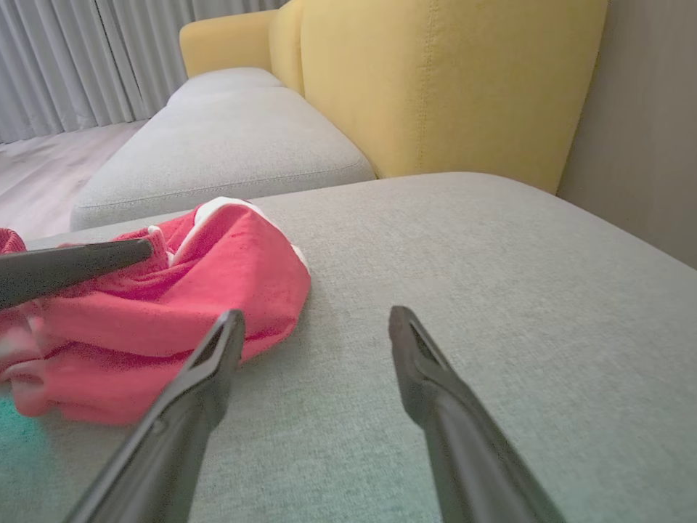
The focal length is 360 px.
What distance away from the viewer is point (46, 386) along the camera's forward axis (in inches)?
5.67

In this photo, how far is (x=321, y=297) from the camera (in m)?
0.247

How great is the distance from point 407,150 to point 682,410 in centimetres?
51.3

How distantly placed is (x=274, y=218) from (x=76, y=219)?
1.446 feet

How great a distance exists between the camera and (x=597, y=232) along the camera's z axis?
0.340 meters

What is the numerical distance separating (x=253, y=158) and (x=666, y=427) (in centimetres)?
62.7

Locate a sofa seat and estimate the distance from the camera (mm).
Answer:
(223, 144), 692 mm

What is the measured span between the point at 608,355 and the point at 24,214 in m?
2.008

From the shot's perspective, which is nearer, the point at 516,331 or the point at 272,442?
the point at 272,442

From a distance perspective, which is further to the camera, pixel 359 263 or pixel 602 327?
pixel 359 263

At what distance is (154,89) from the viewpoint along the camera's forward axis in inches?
121.71

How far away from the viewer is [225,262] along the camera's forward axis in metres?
0.190

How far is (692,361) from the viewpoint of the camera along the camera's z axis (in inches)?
8.31

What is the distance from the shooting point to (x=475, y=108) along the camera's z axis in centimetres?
57.2

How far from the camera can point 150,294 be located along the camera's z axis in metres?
0.180

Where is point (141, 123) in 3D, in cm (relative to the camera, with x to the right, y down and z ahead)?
(-180.6, -121.3, 303.4)

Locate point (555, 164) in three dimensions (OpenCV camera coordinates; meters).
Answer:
(0.356, -0.166, 0.665)

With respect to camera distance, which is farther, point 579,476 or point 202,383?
point 579,476
